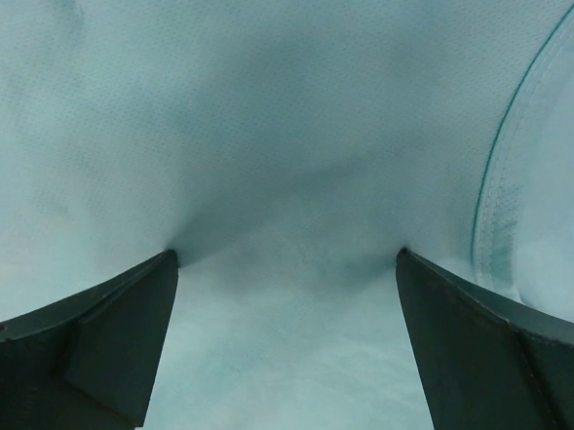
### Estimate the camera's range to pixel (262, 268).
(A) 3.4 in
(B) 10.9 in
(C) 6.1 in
C

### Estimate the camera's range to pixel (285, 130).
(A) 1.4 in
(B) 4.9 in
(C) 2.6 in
B

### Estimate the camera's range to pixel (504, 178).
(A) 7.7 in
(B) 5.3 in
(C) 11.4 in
B

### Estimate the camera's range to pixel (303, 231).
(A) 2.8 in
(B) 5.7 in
B

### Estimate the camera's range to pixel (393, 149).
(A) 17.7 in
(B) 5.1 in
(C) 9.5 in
B

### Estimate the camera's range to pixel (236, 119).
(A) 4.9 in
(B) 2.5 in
A

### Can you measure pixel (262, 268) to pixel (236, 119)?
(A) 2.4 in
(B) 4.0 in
A

